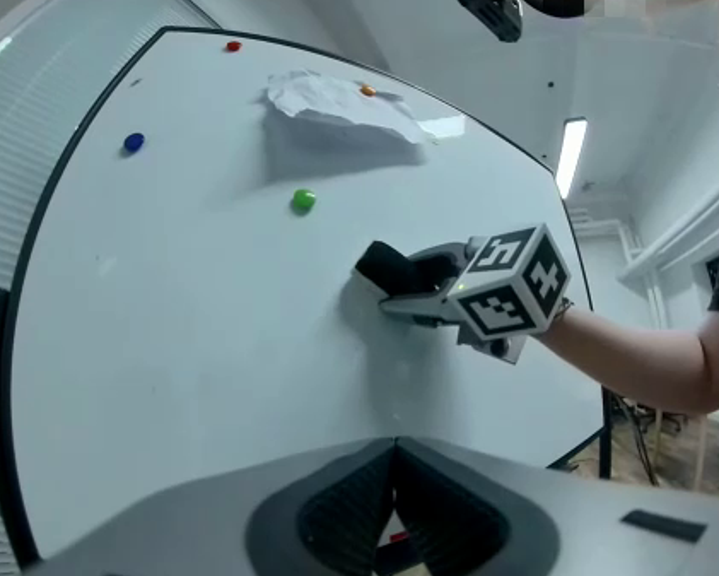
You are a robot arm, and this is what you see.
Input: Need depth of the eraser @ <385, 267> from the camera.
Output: 31.3 cm
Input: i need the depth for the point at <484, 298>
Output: 19.1 cm
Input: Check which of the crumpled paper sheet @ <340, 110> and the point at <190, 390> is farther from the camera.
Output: the crumpled paper sheet @ <340, 110>
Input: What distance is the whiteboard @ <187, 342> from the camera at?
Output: 23.7 cm
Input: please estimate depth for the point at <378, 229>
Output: 36.4 cm
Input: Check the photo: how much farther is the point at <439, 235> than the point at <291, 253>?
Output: 9.7 cm
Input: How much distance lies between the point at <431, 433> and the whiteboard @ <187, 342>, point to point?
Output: 30.5 cm
